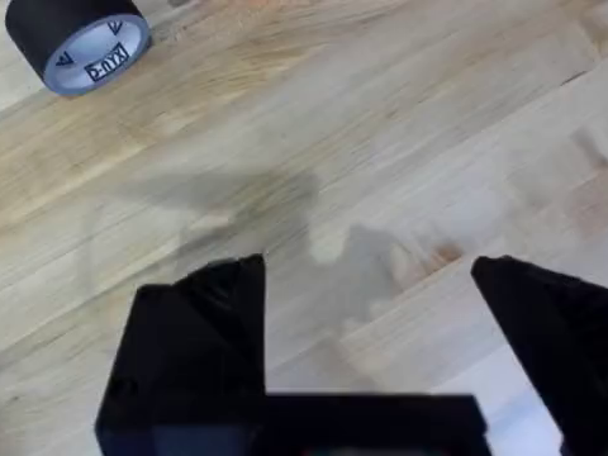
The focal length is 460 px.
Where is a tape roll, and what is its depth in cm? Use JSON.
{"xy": [109, 38], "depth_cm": 39.9}
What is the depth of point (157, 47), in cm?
41.2
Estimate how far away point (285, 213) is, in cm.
41.7
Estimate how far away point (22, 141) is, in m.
0.405
